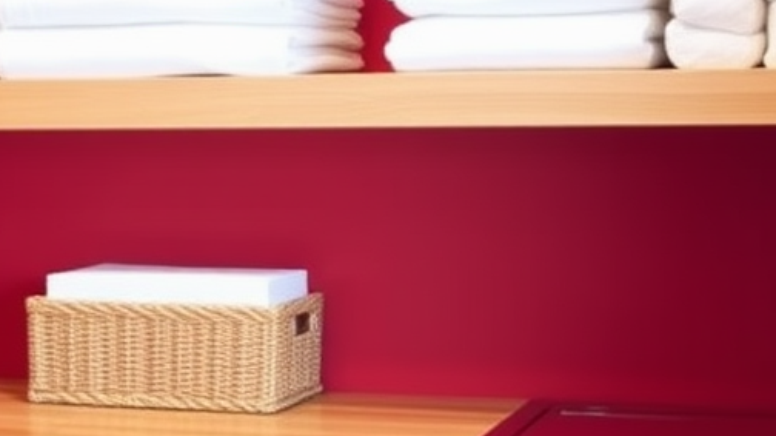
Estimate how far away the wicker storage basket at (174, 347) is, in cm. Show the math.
Edges: (27, 356), (323, 354)
True span: about 33.5 cm
Span in the image = sqrt((323 - 27)^2 + (356 - 354)^2) = 296 px
Focal length: about 2010 px
Distance = focal length * true span / span in the image = 2010 * 33.5 / 296 = 227.5 cm
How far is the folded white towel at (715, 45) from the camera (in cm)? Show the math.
Edges: (663, 43), (763, 58)
True span: about 10.0 cm
Span in the image = sqrt((763 - 663)^2 + (58 - 43)^2) = 101 px
Distance = focal length * true span / span in the image = 2010 * 10.0 / 101 = 199.0 cm
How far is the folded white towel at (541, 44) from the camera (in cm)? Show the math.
Edges: (384, 49), (662, 39)
True span: about 28.5 cm
Span in the image = sqrt((662 - 384)^2 + (49 - 39)^2) = 278 px
Distance = focal length * true span / span in the image = 2010 * 28.5 / 278 = 206.1 cm
